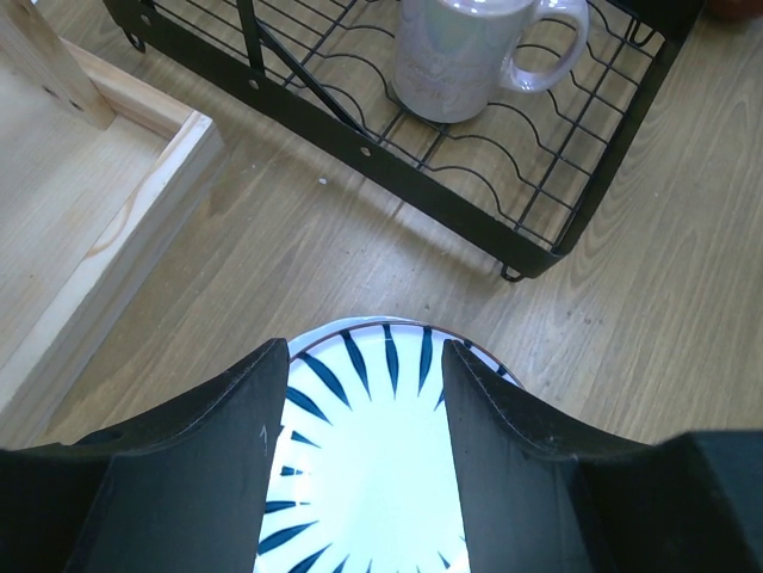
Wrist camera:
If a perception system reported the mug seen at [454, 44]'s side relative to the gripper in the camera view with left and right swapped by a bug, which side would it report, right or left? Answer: left
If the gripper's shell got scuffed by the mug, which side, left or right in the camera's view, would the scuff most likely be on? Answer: right
